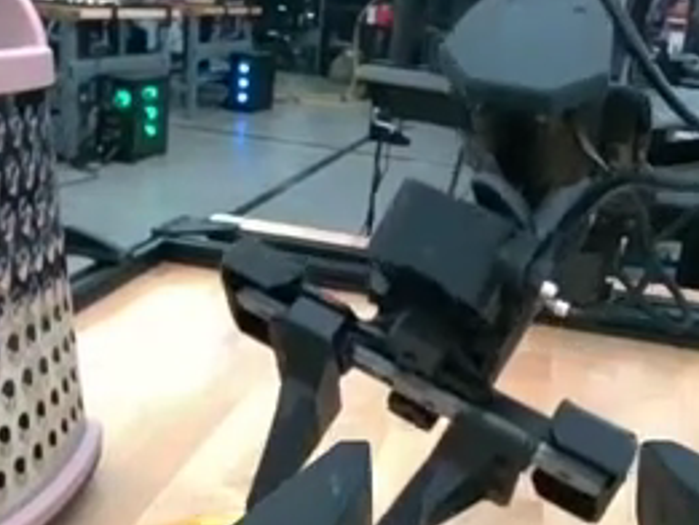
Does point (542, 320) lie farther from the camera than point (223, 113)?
No

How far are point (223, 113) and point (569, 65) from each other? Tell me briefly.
Somewhere around 5488 millimetres.

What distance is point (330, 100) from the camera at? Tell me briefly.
Close to 5532 millimetres.

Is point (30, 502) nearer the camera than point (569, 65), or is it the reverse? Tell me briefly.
Point (569, 65).

